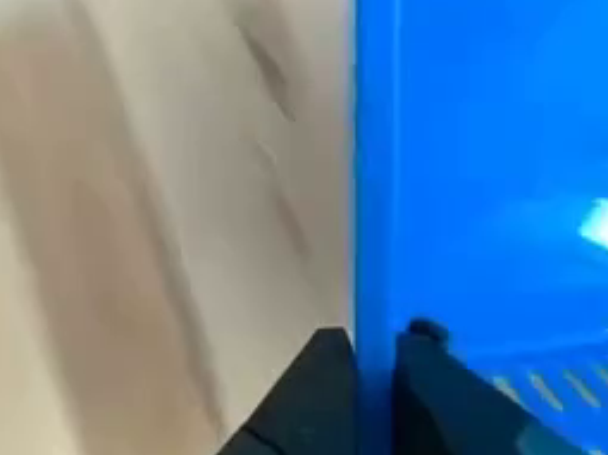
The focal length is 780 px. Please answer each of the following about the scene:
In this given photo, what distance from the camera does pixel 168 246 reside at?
195mm

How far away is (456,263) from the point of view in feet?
0.616

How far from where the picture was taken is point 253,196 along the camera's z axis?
190mm

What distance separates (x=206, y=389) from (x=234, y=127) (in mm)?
67

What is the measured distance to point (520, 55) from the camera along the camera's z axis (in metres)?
0.180

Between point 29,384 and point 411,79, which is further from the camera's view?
point 29,384

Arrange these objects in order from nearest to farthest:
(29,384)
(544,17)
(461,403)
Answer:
(461,403)
(544,17)
(29,384)

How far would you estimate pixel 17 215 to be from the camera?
19.9 cm

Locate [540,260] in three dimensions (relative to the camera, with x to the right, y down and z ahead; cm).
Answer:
(5.8, 0.8, 19.0)

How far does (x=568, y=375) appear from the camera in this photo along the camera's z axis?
185 millimetres

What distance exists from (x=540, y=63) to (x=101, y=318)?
0.411ft

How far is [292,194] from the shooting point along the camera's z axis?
188 mm

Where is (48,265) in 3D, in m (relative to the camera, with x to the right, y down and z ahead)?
(-0.066, 0.010, 0.200)

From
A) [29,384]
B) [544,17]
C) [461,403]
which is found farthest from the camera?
[29,384]

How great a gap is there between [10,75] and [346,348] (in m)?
0.137

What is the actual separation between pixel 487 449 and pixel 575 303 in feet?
0.438

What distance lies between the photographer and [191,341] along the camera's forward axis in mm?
197

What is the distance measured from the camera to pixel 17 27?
0.193 m

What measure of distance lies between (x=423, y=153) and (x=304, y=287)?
0.142 feet

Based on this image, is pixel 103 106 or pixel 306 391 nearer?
pixel 306 391

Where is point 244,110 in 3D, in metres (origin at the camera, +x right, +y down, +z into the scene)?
(-0.014, -0.028, 0.188)

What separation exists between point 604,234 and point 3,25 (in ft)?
0.519
